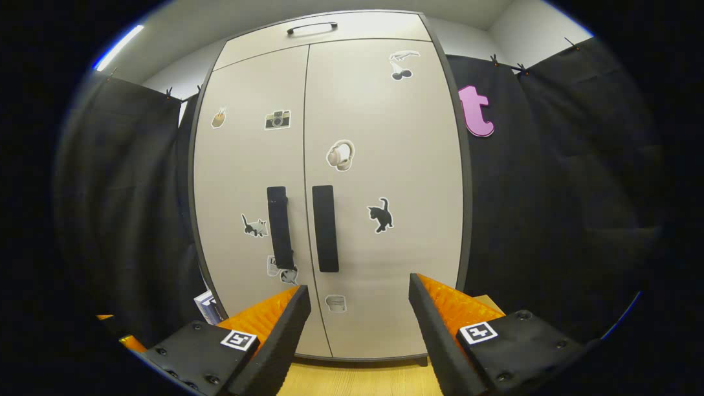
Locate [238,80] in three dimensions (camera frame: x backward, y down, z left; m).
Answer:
(-0.350, -0.304, 0.262)

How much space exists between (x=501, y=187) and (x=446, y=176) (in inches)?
32.87

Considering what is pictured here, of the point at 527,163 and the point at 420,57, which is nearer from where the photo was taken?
the point at 420,57

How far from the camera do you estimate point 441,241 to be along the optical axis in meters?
0.324

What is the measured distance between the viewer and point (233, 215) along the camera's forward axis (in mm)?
375

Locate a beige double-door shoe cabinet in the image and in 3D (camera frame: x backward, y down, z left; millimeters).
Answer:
[341, 120], at (-326, -147, 18)

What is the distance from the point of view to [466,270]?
1.055ft

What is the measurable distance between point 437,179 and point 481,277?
995mm

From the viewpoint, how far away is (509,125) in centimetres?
82.7

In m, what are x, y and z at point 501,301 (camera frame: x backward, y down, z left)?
(-0.859, 0.711, -0.896)

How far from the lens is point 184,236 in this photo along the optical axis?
31.67 inches

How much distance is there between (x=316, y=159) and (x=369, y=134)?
0.098 metres

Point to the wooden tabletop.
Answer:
(354,392)

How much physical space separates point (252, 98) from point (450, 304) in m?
0.476

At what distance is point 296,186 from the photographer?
13.65 inches

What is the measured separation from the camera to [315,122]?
33.2 centimetres

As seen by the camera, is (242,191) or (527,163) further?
(527,163)

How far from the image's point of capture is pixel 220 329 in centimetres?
6.7
